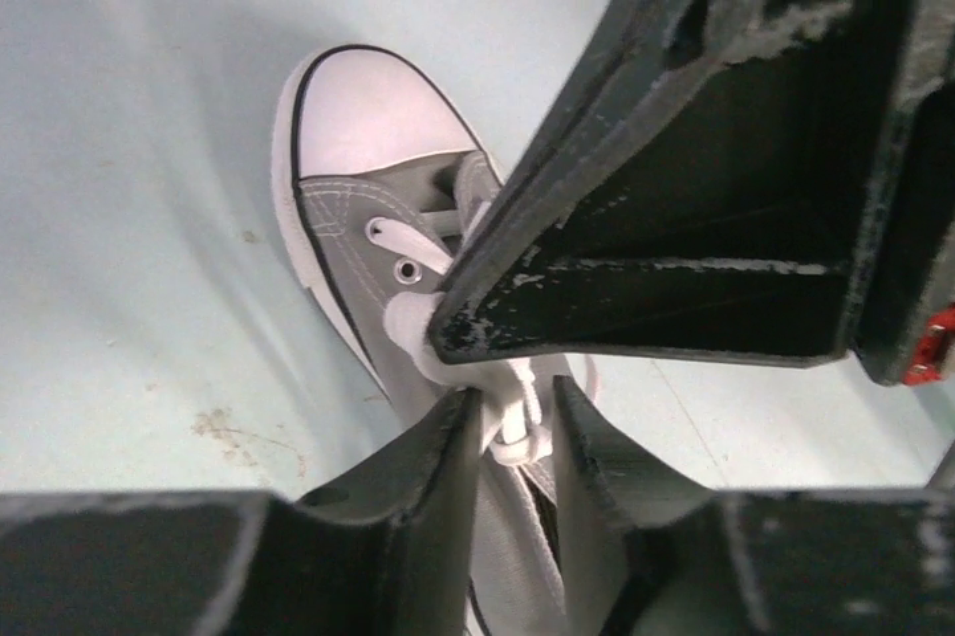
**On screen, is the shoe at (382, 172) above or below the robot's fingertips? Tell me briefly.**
The shoe at (382, 172) appears above the robot's fingertips in the photo.

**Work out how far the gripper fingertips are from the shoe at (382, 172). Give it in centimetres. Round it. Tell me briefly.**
Straight-line range from the fingertips to the shoe at (382, 172): 10 centimetres.

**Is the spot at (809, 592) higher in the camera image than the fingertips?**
No.

